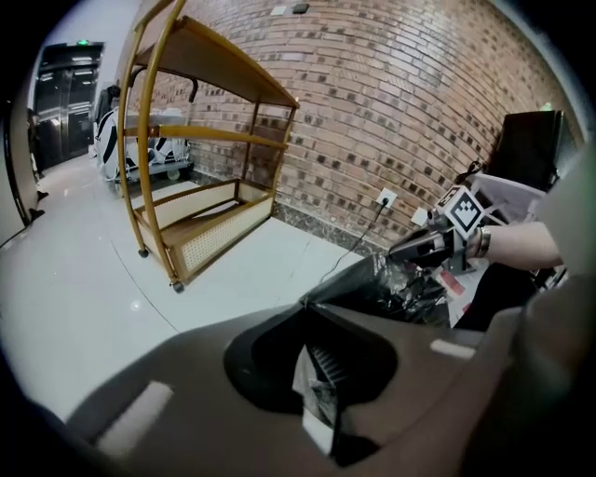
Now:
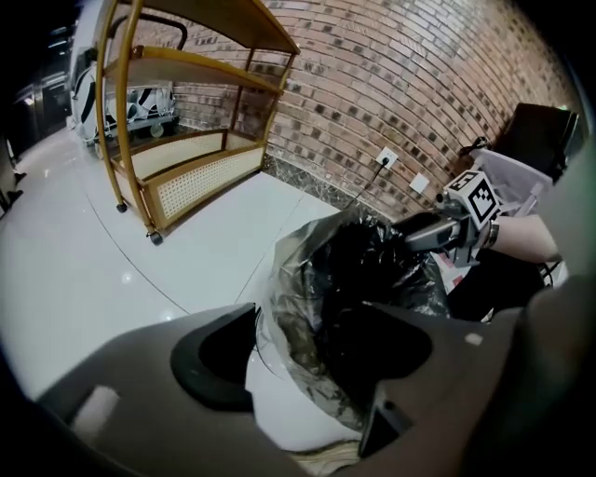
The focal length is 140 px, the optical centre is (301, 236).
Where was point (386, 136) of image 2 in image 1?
[384, 177]
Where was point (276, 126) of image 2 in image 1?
[283, 176]
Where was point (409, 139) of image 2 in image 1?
[406, 177]
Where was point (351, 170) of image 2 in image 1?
[354, 212]
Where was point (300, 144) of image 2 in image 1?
[305, 192]
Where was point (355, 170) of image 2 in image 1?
[357, 212]
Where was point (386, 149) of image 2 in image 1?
[385, 190]
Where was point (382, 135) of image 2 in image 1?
[380, 177]
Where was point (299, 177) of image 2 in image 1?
[306, 221]
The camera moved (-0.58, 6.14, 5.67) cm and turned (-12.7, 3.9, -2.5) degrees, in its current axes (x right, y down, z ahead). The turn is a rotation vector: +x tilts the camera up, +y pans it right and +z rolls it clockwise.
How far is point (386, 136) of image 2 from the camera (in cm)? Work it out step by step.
In image 1: (384, 177)
Lens distortion: too large to triangulate
Depth by eye: about 54.9 cm
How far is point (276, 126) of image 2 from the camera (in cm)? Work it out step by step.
In image 1: (283, 176)
Lens distortion: too large to triangulate
Depth by eye: about 65.5 cm
